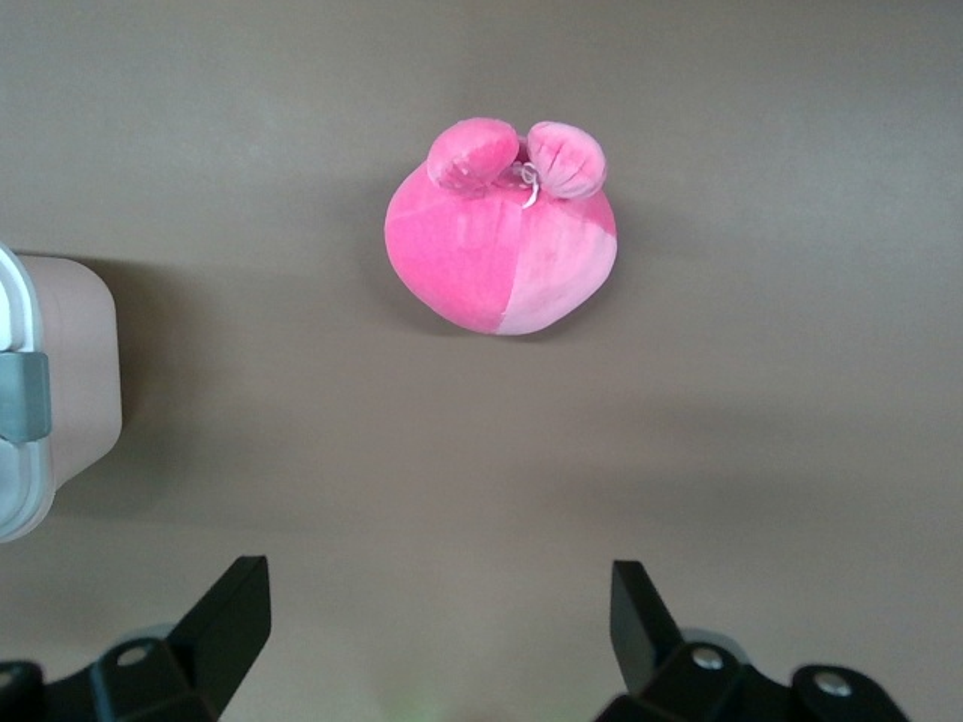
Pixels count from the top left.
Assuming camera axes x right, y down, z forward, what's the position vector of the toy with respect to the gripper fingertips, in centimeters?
(2.3, -15.3, 23.7)
